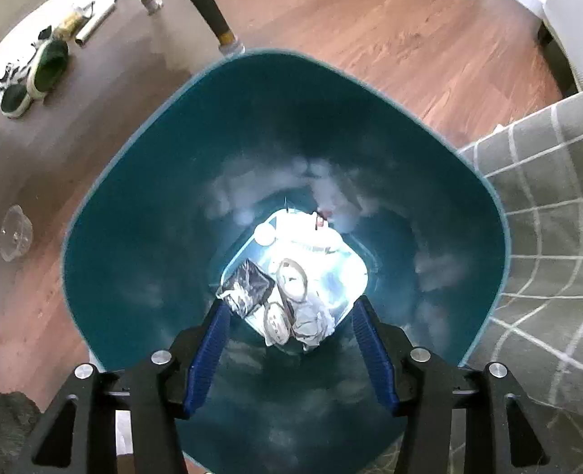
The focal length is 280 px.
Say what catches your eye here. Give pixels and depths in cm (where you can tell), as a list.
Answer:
- teal trash bin (119, 215): 16.8 cm
- ring-shaped scrap (292, 280)
- dark wrapper (247, 287): 37.9 cm

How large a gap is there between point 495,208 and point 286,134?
18.0cm

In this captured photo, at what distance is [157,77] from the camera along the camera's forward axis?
0.516 m

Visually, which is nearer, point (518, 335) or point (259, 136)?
point (518, 335)

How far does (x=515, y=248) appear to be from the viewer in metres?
0.153

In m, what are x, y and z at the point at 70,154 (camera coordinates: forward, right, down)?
(0.493, -0.537, -0.195)

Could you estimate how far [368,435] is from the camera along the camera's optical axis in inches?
4.96

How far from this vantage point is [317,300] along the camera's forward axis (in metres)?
0.381

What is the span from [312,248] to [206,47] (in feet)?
1.755

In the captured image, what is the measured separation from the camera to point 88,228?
144 mm

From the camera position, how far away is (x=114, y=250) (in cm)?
17.4

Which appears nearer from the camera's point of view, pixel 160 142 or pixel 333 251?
pixel 160 142

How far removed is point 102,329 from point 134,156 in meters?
0.114

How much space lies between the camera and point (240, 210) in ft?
1.192

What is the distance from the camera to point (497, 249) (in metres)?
0.124

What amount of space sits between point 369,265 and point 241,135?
0.260 m

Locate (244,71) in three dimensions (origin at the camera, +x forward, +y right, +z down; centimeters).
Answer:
(16.3, -3.2, -11.2)

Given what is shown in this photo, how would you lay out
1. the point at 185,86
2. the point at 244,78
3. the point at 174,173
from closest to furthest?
1. the point at 185,86
2. the point at 244,78
3. the point at 174,173
